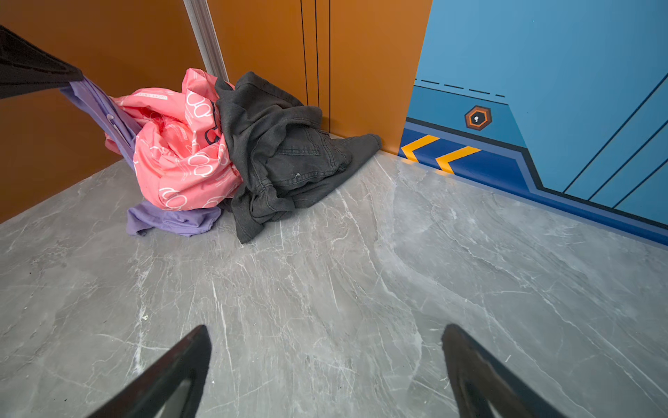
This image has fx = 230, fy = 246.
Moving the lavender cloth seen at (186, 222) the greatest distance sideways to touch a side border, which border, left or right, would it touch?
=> right
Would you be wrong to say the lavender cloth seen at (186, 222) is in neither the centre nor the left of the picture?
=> yes
